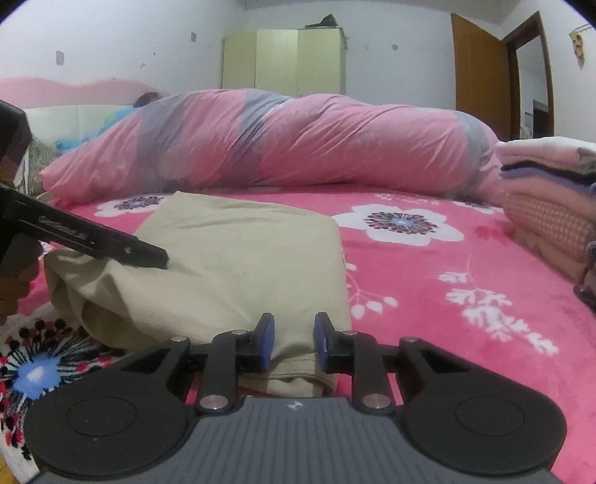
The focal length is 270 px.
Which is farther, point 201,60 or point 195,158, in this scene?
point 201,60

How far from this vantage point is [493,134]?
69.3 centimetres

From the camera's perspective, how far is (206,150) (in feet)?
2.144

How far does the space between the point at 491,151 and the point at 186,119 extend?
908 mm

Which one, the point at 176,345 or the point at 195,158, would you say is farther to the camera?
the point at 195,158

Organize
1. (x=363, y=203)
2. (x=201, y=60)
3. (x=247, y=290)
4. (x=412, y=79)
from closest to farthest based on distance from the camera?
(x=247, y=290)
(x=363, y=203)
(x=201, y=60)
(x=412, y=79)

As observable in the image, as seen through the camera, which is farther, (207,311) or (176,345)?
(207,311)

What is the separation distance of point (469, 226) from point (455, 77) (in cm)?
240.8

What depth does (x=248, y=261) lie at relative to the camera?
0.206 meters

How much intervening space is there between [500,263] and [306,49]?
2293 millimetres

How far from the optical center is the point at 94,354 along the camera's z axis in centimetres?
14.2

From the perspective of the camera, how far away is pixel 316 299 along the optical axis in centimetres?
17.1

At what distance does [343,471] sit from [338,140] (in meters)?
0.681

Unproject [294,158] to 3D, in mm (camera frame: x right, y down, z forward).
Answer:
(1, -241, 666)

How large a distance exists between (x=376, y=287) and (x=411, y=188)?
563 mm

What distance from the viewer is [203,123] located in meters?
0.631

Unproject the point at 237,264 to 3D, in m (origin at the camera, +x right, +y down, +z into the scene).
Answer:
(-0.042, 0.007, 0.203)

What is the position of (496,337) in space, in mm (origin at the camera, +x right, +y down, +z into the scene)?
(152, 61, 162)

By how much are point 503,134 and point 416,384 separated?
9.504ft

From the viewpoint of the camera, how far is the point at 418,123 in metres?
0.623

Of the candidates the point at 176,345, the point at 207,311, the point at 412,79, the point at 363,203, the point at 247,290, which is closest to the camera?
the point at 176,345

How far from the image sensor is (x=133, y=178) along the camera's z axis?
660 mm

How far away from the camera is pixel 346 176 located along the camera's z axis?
69.8 centimetres
